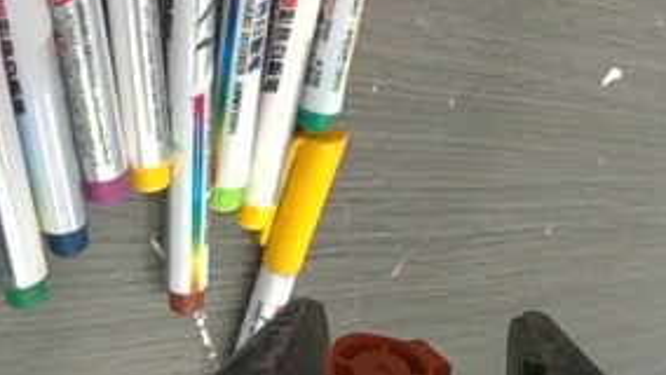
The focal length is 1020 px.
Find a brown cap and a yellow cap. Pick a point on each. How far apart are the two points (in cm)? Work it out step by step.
Brown cap: at (383, 373), depth ≈ 13.1 cm
Yellow cap: at (315, 146), depth ≈ 26.2 cm
Gap in the image plane ≈ 4.2 cm
Depth gap = 26.2 - 13.1 = 13.1 cm
Distance = √(gap in the image plane² + depth gap²) = √(4.2² + 13.1²) = 13.8 cm
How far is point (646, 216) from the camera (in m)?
0.438
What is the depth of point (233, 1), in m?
0.225
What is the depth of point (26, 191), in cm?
20.9
